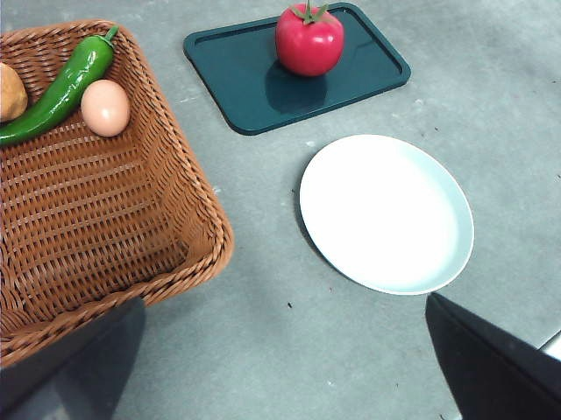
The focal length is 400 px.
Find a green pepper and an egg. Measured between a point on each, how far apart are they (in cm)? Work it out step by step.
Green pepper: at (60, 87), depth ≈ 37.6 cm
Egg: at (105, 107), depth ≈ 37.0 cm
Gap across the image ≈ 4.9 cm
Depth gap = 37.6 − 37.0 = 0.6 cm
Straight-line distance = √(gap across the image² + depth gap²) = √(4.9² + 0.6²) = 4.9 cm
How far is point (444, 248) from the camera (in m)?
0.414
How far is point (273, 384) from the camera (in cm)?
32.8
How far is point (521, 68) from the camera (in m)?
0.607
